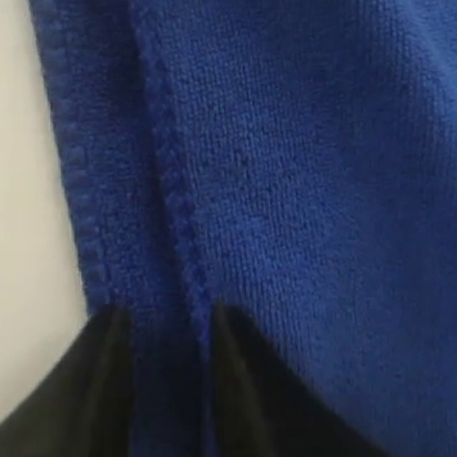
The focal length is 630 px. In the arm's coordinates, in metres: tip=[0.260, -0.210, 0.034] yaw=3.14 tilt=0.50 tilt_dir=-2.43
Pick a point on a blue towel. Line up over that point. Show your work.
Blue towel: at (312, 98)
Going straight down, the gripper lands at: (153, 341)
Error right in the image ≈ 0.034 m
Error up in the image ≈ 0.049 m
Image right, in the arm's axes = (cos(yaw), sin(yaw)) = (cos(3.14), sin(3.14)) = (-1.000, 0.002)
Image up, in the arm's axes = (-sin(yaw), cos(yaw)) = (-0.002, -1.000)
Move = error right * image right + error up * image up = 0.034 * (-1.000, 0.002) + 0.049 * (-0.002, -1.000) = (-0.034, -0.049) m
Goal = tip + move = (0.260, -0.210) + (-0.034, -0.049) = (0.226, -0.259) m
Length of the move = sqrt((-0.034)^2 + (-0.049)^2) = 0.060 m
Lined up to begin with (within 0.02 m)? 0.060 >= 0.02, so no
